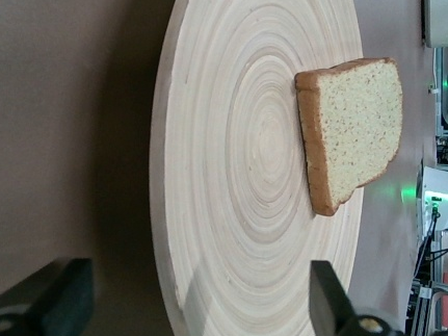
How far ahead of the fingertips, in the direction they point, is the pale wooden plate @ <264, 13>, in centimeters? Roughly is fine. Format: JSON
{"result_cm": 10}
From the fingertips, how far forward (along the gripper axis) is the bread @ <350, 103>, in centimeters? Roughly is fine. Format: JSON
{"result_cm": 17}
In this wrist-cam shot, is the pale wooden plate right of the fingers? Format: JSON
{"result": true}
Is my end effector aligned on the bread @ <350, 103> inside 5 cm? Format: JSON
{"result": false}
